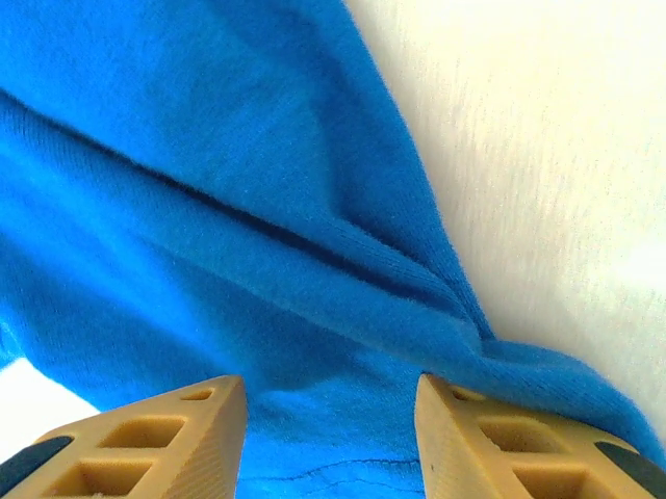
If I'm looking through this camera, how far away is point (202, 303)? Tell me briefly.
Roughly 9.8 centimeters.
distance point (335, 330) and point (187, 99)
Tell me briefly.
Close to 5.5 centimeters.
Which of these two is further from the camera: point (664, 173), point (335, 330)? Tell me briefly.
That would be point (335, 330).
